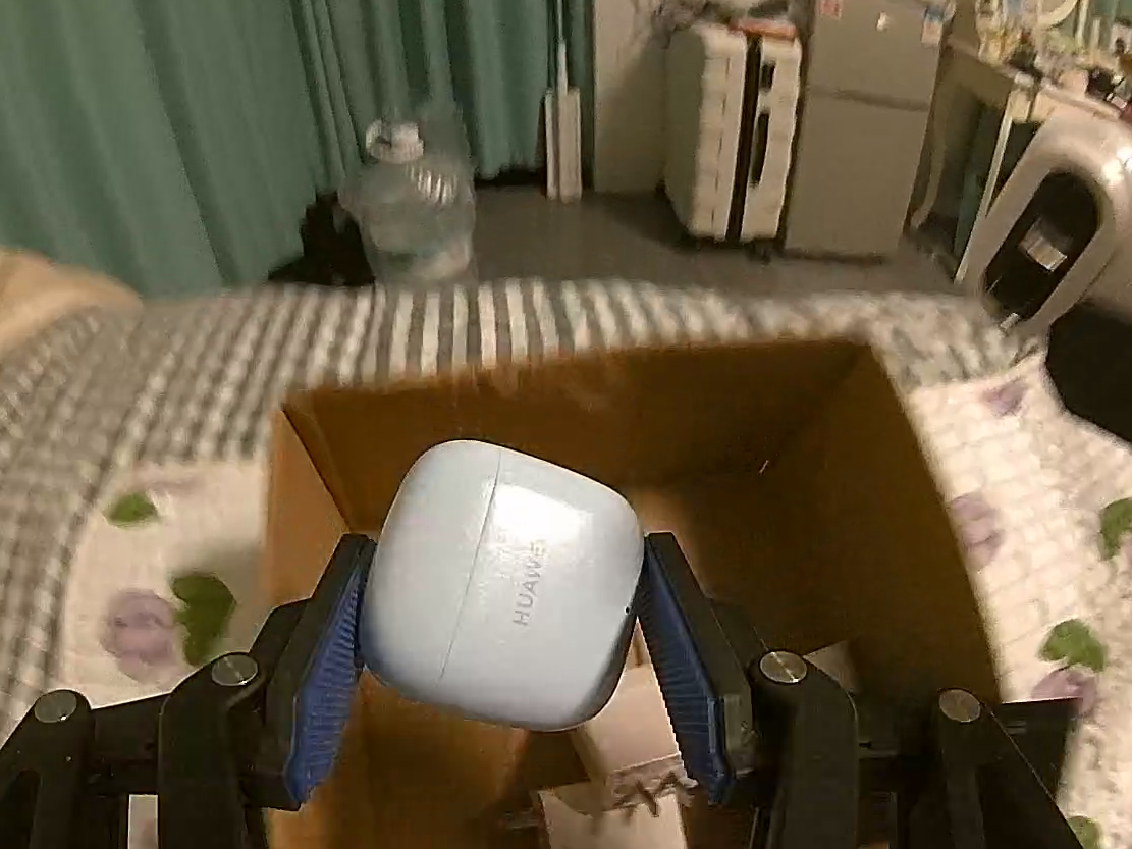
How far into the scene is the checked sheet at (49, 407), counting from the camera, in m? About 0.360 metres
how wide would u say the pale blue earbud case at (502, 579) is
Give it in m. About 0.045 metres
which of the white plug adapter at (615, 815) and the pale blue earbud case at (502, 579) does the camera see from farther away The white plug adapter
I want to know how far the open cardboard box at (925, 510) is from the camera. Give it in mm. About 177 millimetres
